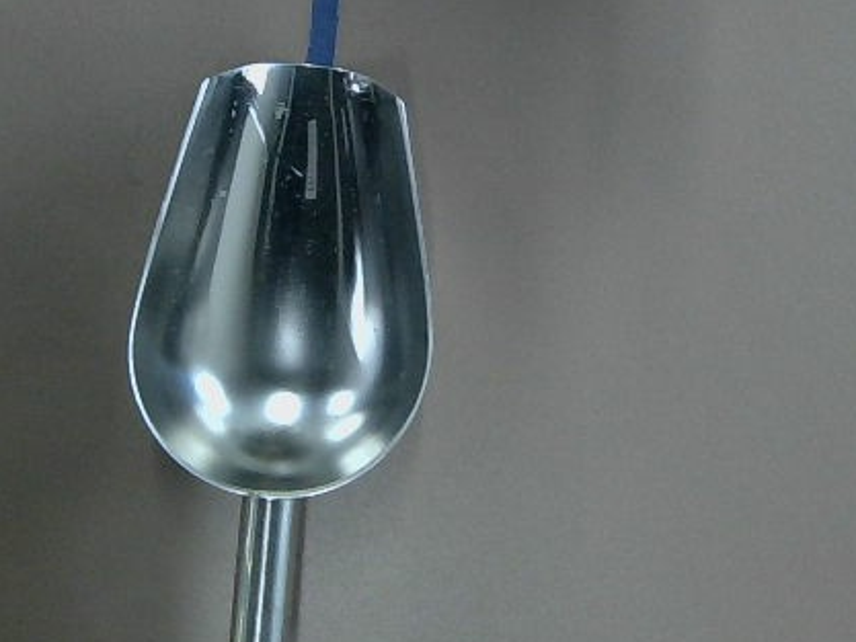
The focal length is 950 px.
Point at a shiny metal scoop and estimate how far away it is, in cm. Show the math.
Location: (282, 310)
Endpoints: (132, 381), (423, 381)
Size in the image = 423 - 132 = 291 px
Actual size ~ 9.6 cm
Distance from the camera = focal length * actual size / size in the image = 950 * 9.6 / 291 = 31.3 cm
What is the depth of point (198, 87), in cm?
34.7
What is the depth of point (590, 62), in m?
0.350
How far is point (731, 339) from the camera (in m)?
0.352
